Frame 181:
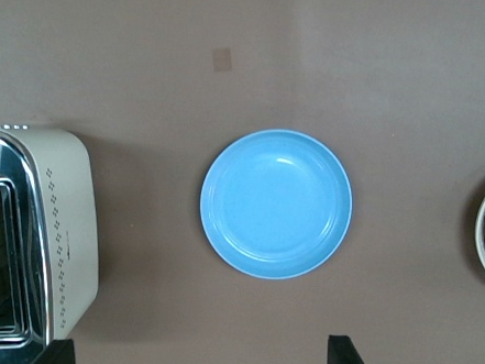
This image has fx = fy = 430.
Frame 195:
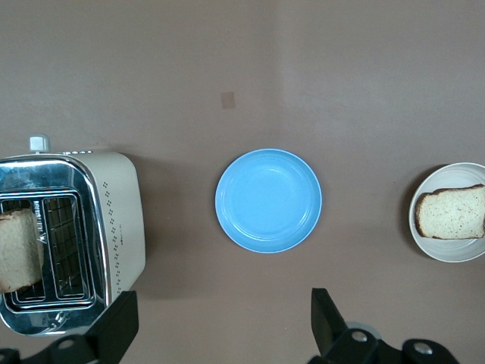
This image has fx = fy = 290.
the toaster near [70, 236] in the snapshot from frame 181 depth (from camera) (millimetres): 449
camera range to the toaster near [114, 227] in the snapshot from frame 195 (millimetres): 417
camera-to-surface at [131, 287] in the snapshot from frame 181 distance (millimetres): 580
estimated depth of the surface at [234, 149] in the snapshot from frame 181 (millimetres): 545
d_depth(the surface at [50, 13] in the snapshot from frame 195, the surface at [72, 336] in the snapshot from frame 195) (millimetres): 400
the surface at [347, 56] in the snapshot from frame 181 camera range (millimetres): 558
